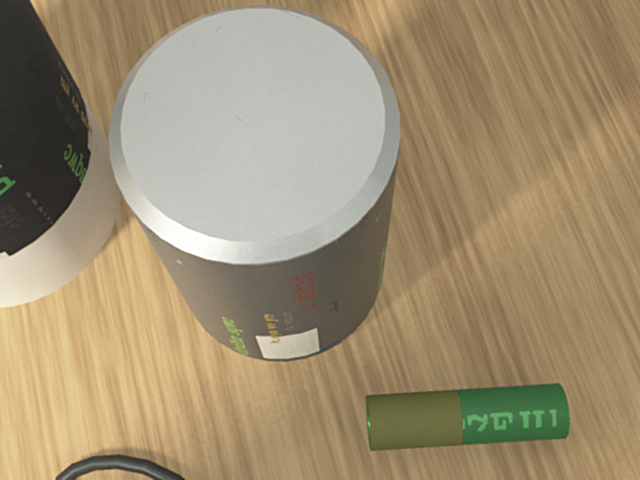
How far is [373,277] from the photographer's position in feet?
0.87

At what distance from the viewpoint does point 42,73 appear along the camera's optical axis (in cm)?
24.1

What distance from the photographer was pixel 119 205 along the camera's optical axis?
0.32 metres

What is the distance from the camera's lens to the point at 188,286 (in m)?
0.24

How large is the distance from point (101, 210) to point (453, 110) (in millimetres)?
141

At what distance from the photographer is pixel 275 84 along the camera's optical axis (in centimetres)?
21.4

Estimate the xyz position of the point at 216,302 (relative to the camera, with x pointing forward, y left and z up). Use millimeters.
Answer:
(239, 29, -18)

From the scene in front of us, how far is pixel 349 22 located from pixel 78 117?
0.423 ft

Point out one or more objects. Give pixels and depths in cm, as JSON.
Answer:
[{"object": "can", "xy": [262, 174], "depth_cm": 20.5}]

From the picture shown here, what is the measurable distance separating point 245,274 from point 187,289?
1.66 inches

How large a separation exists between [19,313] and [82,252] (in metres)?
0.03

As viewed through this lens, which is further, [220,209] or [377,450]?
[377,450]

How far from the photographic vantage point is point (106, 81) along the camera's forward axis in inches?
13.55

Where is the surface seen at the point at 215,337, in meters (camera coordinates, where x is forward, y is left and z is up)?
(0.293, 0.036, -0.034)

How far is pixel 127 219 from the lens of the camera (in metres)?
0.32

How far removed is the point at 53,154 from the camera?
258mm

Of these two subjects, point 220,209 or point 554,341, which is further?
point 554,341

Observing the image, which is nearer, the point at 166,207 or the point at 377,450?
the point at 166,207
